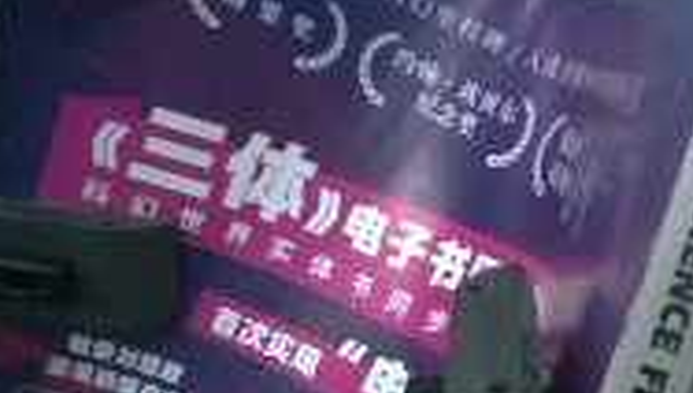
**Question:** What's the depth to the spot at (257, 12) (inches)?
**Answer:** 6.9 in

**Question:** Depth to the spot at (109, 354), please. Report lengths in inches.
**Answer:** 7.3 in

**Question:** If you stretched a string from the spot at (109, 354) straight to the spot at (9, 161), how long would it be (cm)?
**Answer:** 4.5 cm

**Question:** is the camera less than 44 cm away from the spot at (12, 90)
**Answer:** yep

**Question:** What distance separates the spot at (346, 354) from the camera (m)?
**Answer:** 0.173 m

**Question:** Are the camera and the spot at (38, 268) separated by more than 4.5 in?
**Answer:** yep

